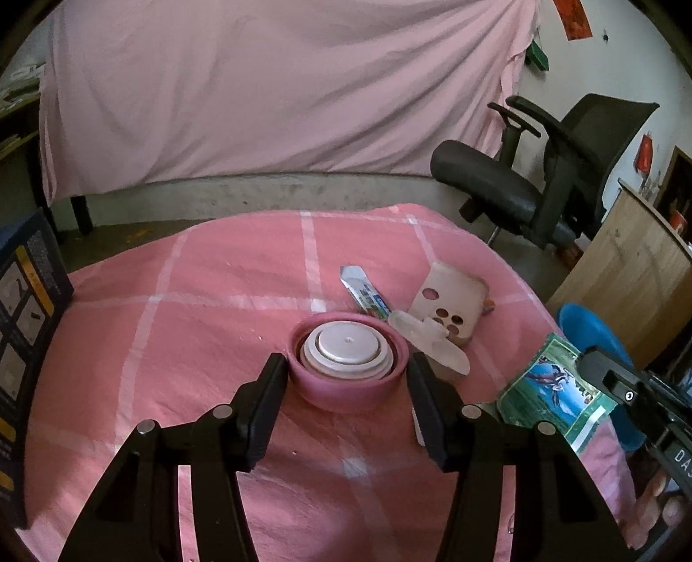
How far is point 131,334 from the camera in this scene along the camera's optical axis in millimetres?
112

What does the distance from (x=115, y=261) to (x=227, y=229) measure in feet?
0.337

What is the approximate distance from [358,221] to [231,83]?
78.4 cm

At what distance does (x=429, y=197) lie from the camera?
45.63 inches

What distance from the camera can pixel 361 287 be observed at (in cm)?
18.3

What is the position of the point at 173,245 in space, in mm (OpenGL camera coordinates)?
(-133, 29, -179)

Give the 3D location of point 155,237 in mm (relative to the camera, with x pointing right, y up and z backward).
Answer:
(-751, 177, -872)

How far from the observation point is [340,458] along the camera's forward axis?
9.5cm

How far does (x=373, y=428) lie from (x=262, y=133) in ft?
3.029

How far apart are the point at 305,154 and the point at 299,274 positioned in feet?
2.712

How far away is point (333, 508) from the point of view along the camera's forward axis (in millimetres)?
77

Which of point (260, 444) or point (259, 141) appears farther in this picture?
point (259, 141)

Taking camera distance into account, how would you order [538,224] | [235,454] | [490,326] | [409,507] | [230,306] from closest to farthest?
[235,454]
[409,507]
[230,306]
[490,326]
[538,224]

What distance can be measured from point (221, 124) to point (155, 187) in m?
0.378

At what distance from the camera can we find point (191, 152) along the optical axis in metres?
0.748

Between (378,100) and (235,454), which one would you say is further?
(378,100)

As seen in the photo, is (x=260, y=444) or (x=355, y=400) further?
(x=355, y=400)

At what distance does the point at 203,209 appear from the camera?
3.178 feet

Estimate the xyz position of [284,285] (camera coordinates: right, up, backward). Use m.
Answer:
(-0.039, -0.003, -0.169)

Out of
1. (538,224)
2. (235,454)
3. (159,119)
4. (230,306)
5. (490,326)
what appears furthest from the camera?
(159,119)

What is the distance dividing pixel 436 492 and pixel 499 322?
5.47 inches

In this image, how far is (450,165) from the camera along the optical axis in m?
0.517

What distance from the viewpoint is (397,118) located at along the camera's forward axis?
2.714 feet
